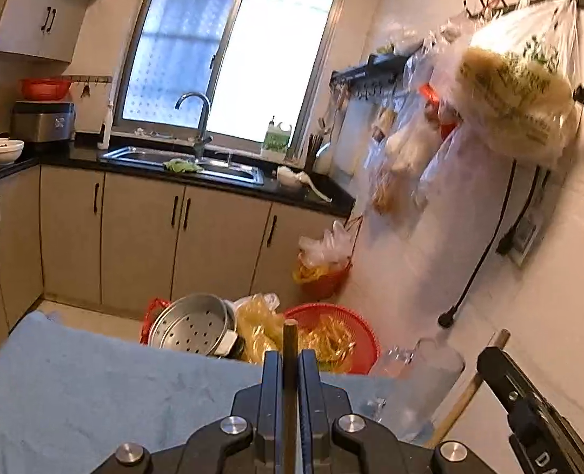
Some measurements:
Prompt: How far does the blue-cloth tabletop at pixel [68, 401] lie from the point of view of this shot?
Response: 31.6 centimeters

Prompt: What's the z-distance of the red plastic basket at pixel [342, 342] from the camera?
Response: 90.3 centimeters

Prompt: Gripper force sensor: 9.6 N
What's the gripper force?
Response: 9.6 N

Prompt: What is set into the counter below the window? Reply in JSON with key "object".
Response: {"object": "sink"}

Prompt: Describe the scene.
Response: A kitchen with pale cabinets and a dark countertop runs below a bright window. In front is a blue surface, with a perforated metal item, yellow plastic bags and a clear pitcher near its far edge. Plastic bags hang on the wall at the right.

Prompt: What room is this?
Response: A kitchen

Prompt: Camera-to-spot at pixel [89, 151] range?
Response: 136.8 centimeters

